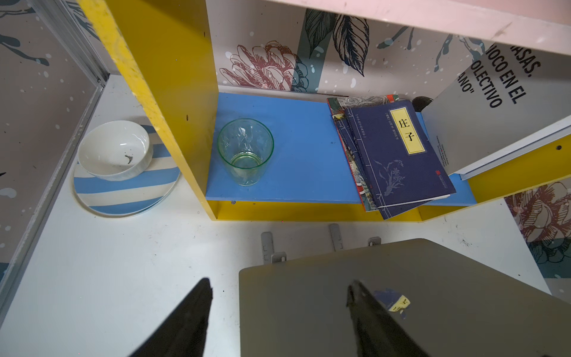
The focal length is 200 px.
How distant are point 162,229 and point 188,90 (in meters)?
0.314

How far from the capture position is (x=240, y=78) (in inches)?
24.29

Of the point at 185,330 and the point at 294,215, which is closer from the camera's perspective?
the point at 185,330

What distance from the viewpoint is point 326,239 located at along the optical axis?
0.452 meters

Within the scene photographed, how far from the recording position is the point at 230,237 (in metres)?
0.422

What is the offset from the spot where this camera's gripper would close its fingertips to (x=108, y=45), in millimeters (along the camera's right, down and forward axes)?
(-90, -113, 8)

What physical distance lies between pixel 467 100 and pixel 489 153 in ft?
0.328

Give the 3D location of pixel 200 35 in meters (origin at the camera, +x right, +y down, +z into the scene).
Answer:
(-0.097, -0.155, 0.240)

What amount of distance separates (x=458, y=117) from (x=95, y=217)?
0.716 meters

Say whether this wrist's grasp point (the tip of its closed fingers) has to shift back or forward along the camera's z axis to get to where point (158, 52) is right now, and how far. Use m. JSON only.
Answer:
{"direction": "forward", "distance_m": 0.043}

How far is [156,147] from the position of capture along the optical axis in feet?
1.520

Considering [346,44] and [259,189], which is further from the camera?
[346,44]

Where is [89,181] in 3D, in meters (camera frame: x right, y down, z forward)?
(-0.392, 0.014, 0.408)

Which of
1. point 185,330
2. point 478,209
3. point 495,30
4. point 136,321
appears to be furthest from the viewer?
point 478,209

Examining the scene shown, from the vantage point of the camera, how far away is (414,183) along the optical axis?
33.4 centimetres

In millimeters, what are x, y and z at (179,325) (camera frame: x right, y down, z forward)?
(-34, 47, 67)

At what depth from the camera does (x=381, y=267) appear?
26.3 centimetres

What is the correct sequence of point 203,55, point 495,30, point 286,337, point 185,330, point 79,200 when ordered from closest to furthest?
point 185,330
point 495,30
point 286,337
point 203,55
point 79,200

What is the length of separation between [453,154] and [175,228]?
556mm

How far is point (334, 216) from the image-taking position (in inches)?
18.57

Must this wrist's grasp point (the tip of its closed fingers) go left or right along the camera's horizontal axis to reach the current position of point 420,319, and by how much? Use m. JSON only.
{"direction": "right", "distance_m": 0.128}

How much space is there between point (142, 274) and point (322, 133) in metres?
0.420

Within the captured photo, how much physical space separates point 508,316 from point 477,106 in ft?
0.979

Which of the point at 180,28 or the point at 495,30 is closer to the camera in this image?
the point at 495,30

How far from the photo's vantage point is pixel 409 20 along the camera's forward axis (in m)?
0.095

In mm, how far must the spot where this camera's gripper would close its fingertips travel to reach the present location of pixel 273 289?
157

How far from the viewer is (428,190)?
32.8 cm
